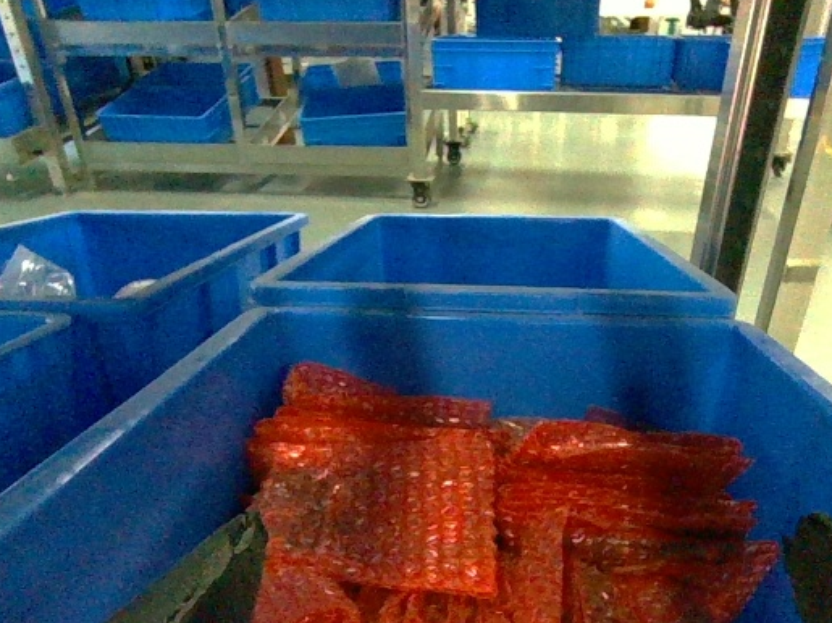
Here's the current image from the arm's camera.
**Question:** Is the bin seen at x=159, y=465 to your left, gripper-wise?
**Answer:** Yes

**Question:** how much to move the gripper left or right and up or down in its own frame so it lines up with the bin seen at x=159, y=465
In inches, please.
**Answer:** The gripper should go 6.1 inches to the left and 4.5 inches down.

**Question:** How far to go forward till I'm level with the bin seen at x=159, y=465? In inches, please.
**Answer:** Something like 6.5 inches.

